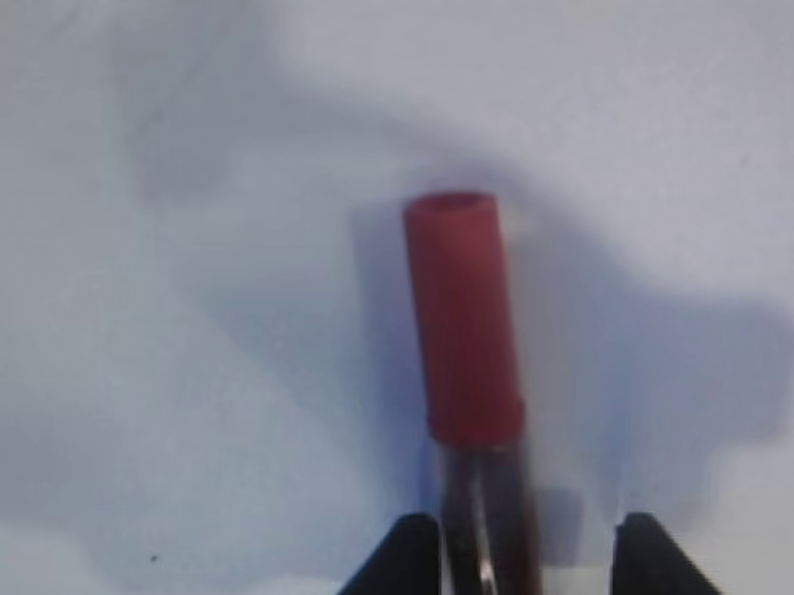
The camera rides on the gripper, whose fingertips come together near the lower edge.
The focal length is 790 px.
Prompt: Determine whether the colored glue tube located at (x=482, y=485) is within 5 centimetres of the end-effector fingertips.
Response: yes

